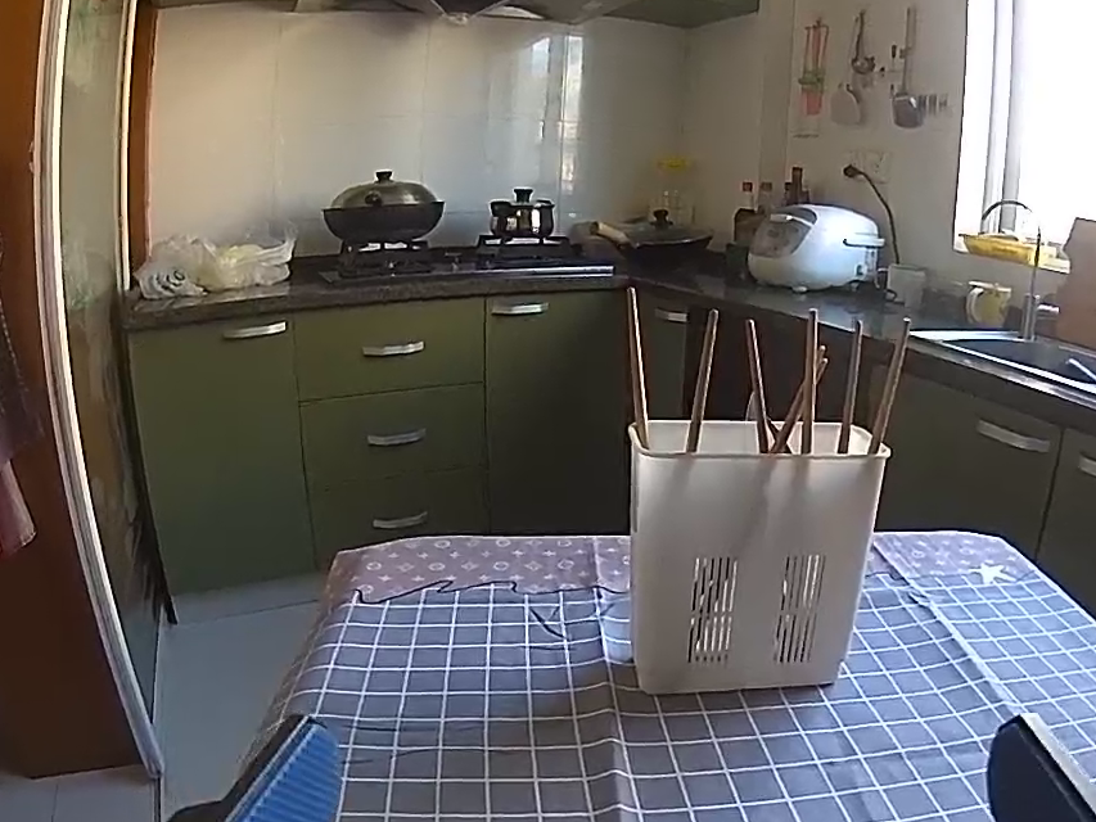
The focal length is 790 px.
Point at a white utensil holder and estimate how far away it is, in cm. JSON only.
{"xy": [749, 549], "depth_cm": 44.2}
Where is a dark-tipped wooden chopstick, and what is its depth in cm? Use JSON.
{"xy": [878, 445], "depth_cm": 42.9}
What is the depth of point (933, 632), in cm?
55.6
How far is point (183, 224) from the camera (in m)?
1.825
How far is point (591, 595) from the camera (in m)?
0.592
